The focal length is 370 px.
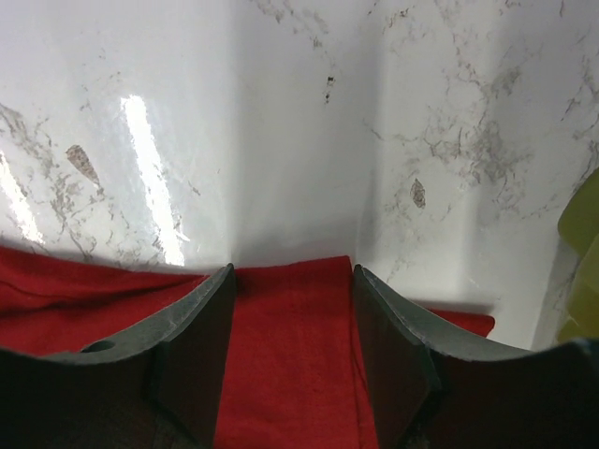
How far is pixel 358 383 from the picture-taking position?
0.602ft

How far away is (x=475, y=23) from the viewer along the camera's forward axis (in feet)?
0.394

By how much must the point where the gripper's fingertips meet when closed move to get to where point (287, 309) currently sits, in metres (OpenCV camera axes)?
(-0.003, 0.016, 0.013)

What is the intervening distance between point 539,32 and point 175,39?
0.121 metres

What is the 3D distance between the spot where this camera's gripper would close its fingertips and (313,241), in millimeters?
17

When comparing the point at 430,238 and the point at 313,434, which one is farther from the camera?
the point at 313,434

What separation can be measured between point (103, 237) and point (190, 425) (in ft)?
0.295

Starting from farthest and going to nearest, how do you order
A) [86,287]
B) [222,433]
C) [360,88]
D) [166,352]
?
[222,433]
[86,287]
[360,88]
[166,352]

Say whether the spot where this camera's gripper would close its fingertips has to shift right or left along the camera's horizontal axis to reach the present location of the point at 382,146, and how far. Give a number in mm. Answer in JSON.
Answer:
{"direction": "right", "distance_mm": 34}

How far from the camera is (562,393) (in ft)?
0.125

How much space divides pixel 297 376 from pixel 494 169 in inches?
5.05

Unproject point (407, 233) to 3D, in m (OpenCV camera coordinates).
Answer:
(0.046, 0.003, 0.155)

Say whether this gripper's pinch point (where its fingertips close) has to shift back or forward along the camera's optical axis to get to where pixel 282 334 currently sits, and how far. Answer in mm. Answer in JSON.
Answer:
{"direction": "forward", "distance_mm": 20}

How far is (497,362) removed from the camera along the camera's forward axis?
4.4 cm

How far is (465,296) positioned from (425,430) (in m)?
0.116

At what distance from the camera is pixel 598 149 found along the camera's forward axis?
142 millimetres

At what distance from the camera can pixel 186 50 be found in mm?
119

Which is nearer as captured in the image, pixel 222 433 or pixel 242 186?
pixel 242 186

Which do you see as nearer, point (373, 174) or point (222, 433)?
point (373, 174)

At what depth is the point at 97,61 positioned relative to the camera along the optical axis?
11.8 centimetres

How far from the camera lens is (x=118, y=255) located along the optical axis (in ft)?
0.496

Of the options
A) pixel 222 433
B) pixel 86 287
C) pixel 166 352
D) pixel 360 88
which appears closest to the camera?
pixel 166 352

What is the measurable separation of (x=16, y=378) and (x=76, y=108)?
11.2 centimetres

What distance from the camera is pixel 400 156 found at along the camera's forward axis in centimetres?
13.9

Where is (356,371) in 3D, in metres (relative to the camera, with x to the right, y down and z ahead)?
(0.029, 0.072, 0.180)

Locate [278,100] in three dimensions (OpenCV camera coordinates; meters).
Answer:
(-0.007, -0.044, 0.127)

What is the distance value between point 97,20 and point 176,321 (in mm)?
96
